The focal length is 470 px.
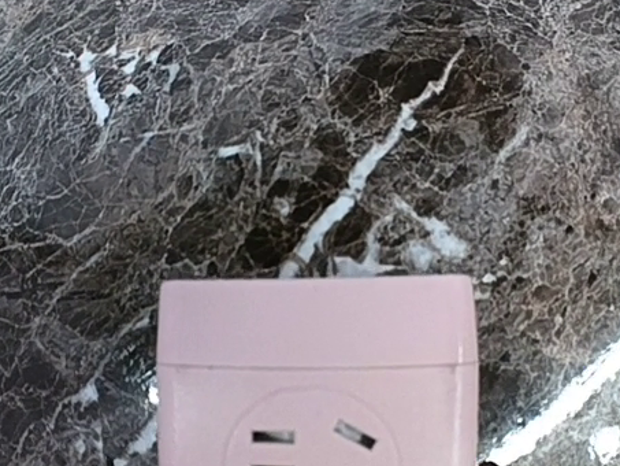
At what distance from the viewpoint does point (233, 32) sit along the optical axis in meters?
0.16

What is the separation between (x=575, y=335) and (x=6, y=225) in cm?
20.4

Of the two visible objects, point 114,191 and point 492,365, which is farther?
point 114,191

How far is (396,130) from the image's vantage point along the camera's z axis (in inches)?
5.81

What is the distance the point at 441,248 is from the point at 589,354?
6.0cm

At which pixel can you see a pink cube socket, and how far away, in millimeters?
[315,425], 75 millimeters

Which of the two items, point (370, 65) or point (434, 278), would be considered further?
point (370, 65)

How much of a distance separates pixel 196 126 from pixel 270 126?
1.01 inches

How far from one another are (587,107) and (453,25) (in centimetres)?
5.7

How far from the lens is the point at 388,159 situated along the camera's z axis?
14.6cm

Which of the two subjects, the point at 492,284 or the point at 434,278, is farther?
the point at 492,284

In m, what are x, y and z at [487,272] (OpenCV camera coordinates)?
(0.054, 0.012, 0.136)

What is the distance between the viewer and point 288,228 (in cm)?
14.4

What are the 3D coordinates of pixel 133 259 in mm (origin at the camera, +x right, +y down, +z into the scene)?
(-58, 9, 146)

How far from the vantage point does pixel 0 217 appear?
15.5 centimetres

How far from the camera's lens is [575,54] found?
148mm

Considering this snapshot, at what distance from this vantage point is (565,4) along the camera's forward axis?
0.503ft

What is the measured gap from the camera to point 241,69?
0.16m
